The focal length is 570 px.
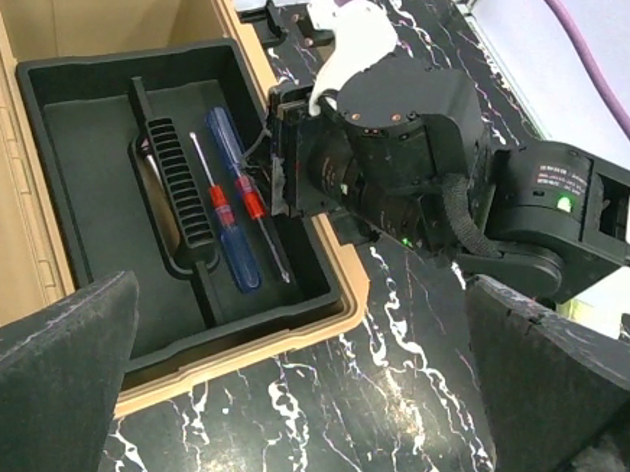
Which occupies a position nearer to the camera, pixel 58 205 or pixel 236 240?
pixel 58 205

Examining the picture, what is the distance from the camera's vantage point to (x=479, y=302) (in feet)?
0.450

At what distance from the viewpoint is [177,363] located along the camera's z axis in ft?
1.422

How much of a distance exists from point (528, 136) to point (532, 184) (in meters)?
0.650

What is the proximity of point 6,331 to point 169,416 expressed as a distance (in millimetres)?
504

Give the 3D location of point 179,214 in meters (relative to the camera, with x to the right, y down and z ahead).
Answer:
(-0.113, -0.018, 0.469)

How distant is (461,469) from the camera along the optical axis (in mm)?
645

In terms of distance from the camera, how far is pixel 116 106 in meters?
0.533

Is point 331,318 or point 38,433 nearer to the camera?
point 38,433

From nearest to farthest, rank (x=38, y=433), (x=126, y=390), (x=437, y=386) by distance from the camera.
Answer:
(x=38, y=433), (x=126, y=390), (x=437, y=386)

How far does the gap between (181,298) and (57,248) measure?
111 mm

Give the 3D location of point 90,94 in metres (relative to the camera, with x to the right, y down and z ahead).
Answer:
(-0.212, -0.134, 0.520)

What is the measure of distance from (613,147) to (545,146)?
67.5 cm

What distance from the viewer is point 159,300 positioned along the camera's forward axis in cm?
48.0

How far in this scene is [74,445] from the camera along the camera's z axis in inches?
4.40

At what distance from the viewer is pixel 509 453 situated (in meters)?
0.118

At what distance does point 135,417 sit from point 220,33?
15.70 inches

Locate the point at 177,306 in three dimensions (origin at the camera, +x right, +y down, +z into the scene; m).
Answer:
(-0.118, 0.060, 0.483)

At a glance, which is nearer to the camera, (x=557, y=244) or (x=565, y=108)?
(x=557, y=244)

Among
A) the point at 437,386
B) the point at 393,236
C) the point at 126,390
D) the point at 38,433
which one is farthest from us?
the point at 437,386

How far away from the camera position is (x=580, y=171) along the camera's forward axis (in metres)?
0.305

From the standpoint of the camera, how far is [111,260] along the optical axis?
1.570 feet

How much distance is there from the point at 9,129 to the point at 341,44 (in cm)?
27.9
